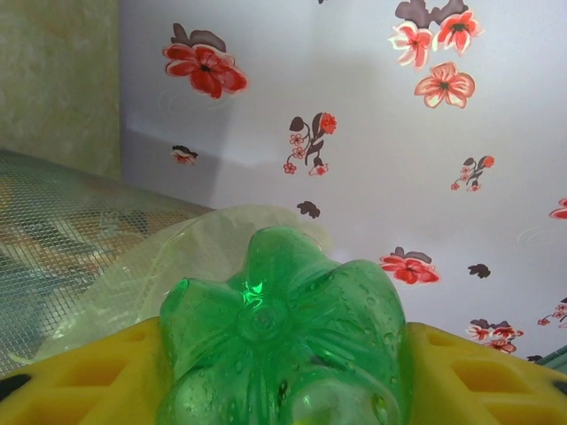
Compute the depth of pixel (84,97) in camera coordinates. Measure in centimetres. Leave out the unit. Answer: 41.9
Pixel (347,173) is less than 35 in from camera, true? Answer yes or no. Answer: yes
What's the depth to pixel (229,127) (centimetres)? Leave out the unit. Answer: 52.9
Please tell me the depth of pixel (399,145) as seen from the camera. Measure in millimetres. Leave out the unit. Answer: 502
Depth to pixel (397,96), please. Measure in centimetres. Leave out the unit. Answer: 45.7
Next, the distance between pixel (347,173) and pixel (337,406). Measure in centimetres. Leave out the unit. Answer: 50.2
